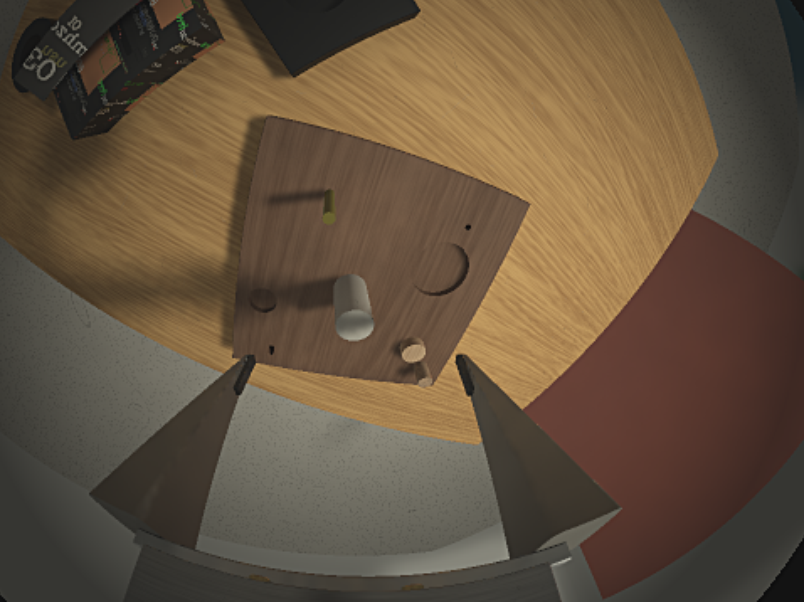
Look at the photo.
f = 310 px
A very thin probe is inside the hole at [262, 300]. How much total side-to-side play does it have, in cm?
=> roughly 2 cm
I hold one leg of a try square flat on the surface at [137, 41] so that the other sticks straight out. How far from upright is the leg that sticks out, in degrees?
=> roughly 0 degrees
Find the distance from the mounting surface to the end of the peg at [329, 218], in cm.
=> roughly 4 cm
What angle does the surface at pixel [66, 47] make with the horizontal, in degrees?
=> roughly 44 degrees
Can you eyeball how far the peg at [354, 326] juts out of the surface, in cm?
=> roughly 4 cm
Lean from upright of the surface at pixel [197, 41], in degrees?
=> roughly 1 degree
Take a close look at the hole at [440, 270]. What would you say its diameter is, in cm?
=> roughly 4 cm
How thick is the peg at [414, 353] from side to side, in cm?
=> roughly 2 cm
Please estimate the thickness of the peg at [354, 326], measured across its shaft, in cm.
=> roughly 2 cm
